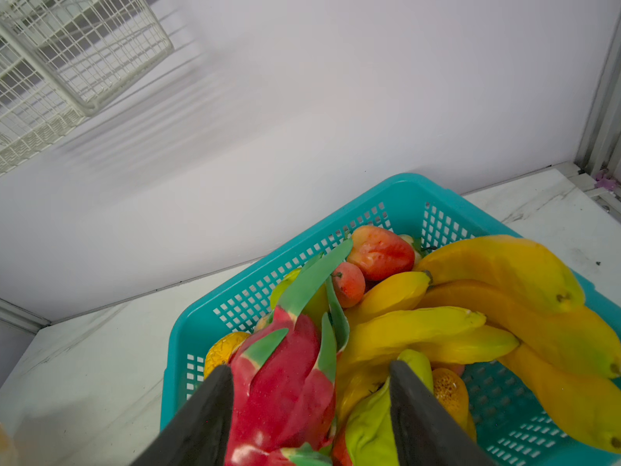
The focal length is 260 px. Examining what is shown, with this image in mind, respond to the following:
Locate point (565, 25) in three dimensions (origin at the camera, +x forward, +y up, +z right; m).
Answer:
(0.275, 0.206, 0.271)

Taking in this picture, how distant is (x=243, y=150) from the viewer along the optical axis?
365 mm

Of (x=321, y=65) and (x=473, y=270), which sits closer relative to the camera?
(x=473, y=270)

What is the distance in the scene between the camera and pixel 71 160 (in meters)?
0.369

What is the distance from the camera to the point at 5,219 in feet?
1.444

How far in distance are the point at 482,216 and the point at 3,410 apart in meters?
0.880

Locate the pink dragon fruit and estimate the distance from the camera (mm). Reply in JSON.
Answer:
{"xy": [285, 383], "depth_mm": 179}

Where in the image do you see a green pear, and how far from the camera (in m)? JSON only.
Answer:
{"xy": [370, 427], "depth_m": 0.184}

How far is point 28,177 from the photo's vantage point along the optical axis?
1.267ft

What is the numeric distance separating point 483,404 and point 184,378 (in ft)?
0.976

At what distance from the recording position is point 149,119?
0.331m

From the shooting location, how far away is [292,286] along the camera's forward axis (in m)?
0.237

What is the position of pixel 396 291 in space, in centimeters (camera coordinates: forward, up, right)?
(25.6, -5.2, 8.3)

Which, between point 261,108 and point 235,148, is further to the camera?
point 235,148

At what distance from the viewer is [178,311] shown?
19.30 inches

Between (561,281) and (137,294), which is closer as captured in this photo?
(561,281)

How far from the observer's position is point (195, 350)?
313 mm

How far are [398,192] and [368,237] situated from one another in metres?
0.073

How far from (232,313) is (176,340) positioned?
0.221 feet
